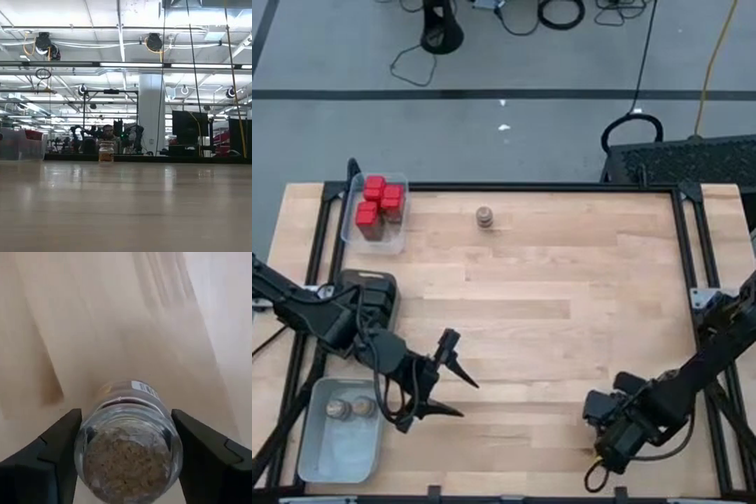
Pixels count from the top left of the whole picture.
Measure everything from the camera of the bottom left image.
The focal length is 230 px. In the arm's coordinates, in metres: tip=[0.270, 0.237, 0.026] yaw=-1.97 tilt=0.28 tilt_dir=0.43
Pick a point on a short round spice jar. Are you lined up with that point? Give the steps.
Short round spice jar: pixel (127, 442)
Going straight down, the gripper lands at: (127, 417)
Error right in the picture ≈ 0.004 m
Error up in the picture ≈ 0.005 m, after correcting for the viewing angle (in raw pixels, the point is below the landing spot)
Picture right, in the arm's axes = (cos(yaw), sin(yaw)) = (cos(-1.97), sin(-1.97)) = (-0.389, -0.921)
Picture up, in the arm's axes = (-sin(yaw), cos(yaw)) = (0.921, -0.389)
Move = error right * picture right + error up * picture up = 0.004 * (-0.389, -0.921) + 0.005 * (0.921, -0.389) = (0.003, -0.006) m
Target = tip + move = (0.270, 0.237) + (0.003, -0.006) = (0.273, 0.231) m
Distance to move = sqrt(0.003^2 + (-0.006)^2) = 0.007 m
Lined up (within 0.02 m)? 0.007 < 0.02, so yes
